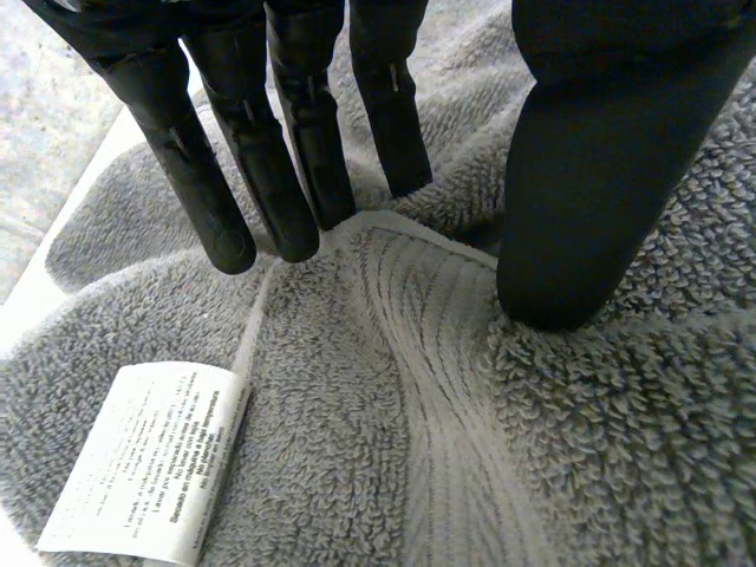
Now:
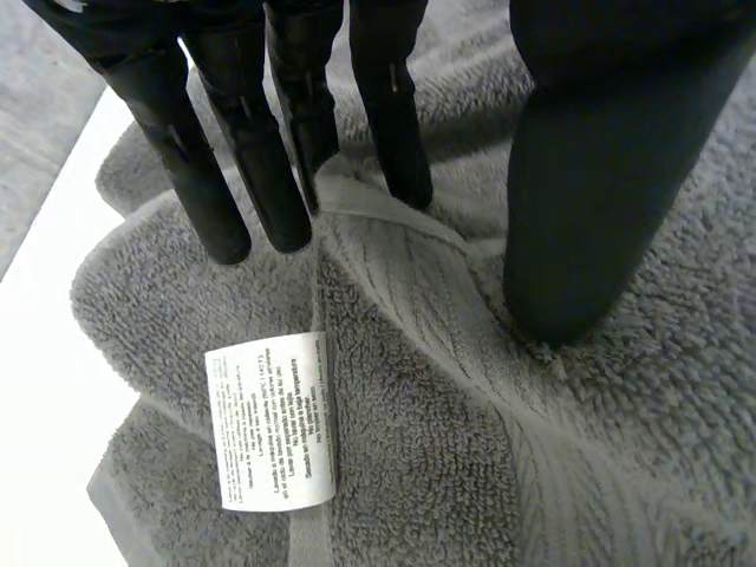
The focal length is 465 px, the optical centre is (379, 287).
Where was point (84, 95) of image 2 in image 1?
[73, 159]
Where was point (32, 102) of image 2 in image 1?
[17, 169]
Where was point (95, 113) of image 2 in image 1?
[81, 179]
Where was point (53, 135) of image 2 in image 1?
[39, 201]
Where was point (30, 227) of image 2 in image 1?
[8, 297]
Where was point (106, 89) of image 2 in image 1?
[96, 152]
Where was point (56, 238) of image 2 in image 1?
[31, 310]
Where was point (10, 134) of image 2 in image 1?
out of view
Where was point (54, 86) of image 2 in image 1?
[42, 152]
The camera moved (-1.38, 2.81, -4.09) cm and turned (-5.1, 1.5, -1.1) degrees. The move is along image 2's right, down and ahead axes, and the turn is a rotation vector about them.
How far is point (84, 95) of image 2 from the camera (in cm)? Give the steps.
Match in image 1: (73, 159)
Lens distortion: small
Without the rotation = (73, 159) rotated by (5.1, -1.5, 1.1) degrees = (49, 104)
Shift in x = 49 - 84 = -35 px
Pixels from centre = 49 - 379 = -330 px
Depth = (focal length · move right - pixels from centre · move ahead) / shift = (465 · (-1.38) - (-330) · (-4.09)) / (-35) = (-641.7 - 1349.7) / (-35) = -1991.4 / (-35) = 56.9 cm
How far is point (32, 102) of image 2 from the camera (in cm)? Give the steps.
Match in image 1: (17, 169)
Lens distortion: small
Without the rotation = (17, 169) rotated by (5.1, -1.5, 1.1) degrees = (-11, 113)
Shift in x = -11 - 32 = -43 px
Pixels from centre = -11 - 379 = -390 px
Depth = (focal length · move right - pixels from centre · move ahead) / shift = (465 · (-1.38) - (-390) · (-4.09)) / (-43) = (-641.7 - 1595.1) / (-43) = -2236.8 / (-43) = 52.0 cm
